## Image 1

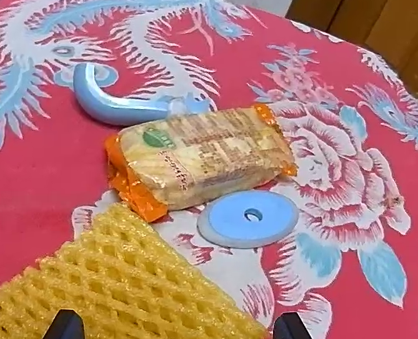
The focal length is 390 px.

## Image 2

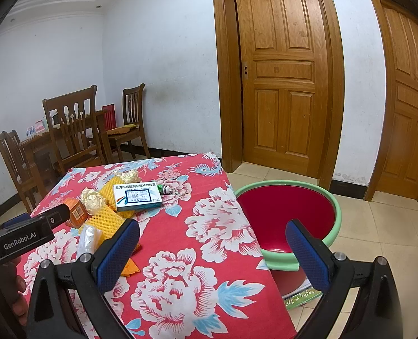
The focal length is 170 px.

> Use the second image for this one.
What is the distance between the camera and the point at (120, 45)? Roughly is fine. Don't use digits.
one hundred sixty-seven centimetres
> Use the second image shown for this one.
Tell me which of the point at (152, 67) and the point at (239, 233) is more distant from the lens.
the point at (152, 67)
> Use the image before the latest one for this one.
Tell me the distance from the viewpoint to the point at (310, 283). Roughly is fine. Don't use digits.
seventeen centimetres
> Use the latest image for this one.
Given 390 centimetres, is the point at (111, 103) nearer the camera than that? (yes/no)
yes
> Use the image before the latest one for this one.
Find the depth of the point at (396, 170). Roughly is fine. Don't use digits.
twenty-six centimetres
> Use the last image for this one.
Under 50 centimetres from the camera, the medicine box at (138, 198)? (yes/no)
yes
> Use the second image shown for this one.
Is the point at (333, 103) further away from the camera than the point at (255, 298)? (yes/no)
yes
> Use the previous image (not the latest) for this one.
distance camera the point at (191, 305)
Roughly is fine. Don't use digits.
thirteen centimetres
